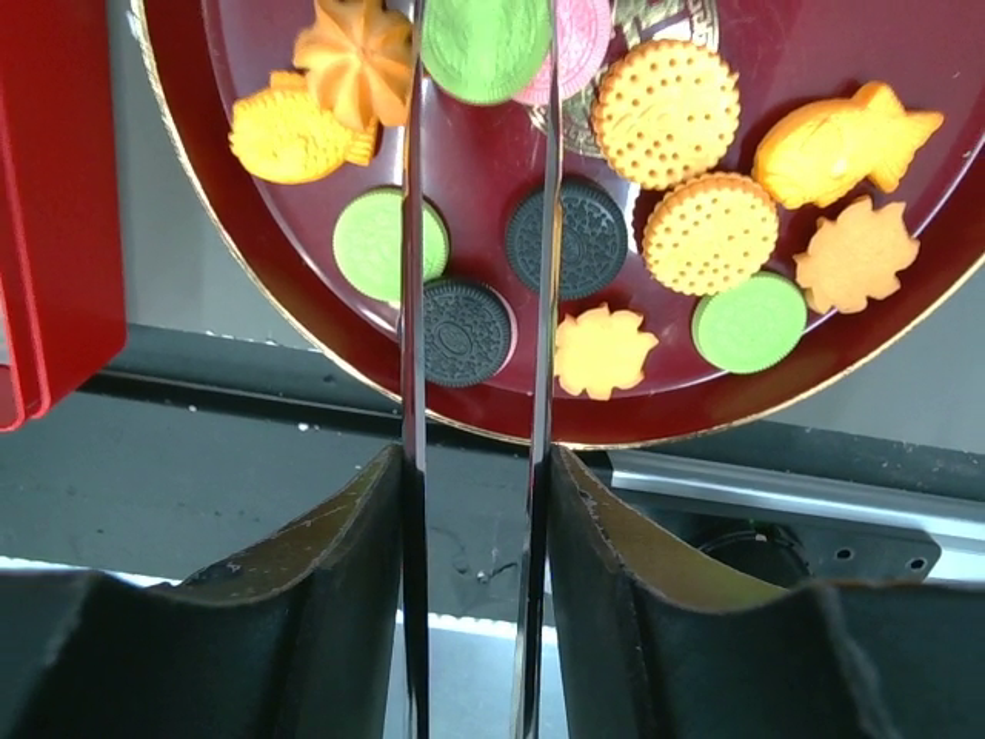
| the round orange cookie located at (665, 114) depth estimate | 20.4 cm. |
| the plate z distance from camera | 20.5 cm. |
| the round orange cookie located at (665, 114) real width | 4.9 cm. |
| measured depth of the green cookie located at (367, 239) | 23.2 cm. |
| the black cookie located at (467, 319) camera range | 23.4 cm. |
